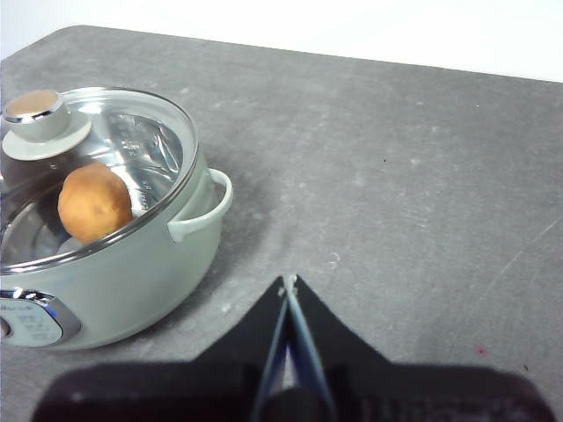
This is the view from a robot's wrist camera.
- How far into the scene is the spot at (x=120, y=291), counting from the camera?
(A) 66.3 cm
(B) 31.4 cm
- (B) 31.4 cm
- Tell me the distance from the viewpoint to the spot at (x=437, y=257).
(A) 86.2 cm
(B) 10.5 cm
(C) 21.2 cm
(D) 42.7 cm
- (D) 42.7 cm
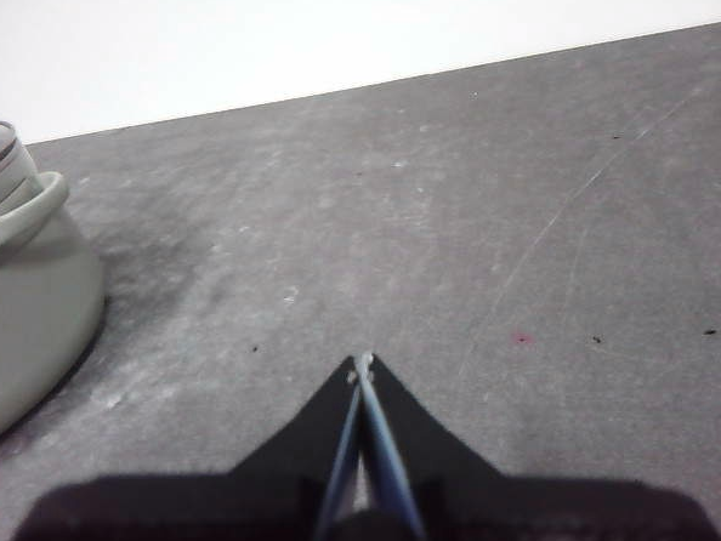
- How far into the scene is the spot at (x=433, y=84), counting from the camera?
(A) 44.1 cm
(B) 69.3 cm
- (B) 69.3 cm
- Tell me the distance from the viewpoint to the spot at (x=251, y=343).
(A) 50.2 cm
(B) 34.5 cm
- (B) 34.5 cm
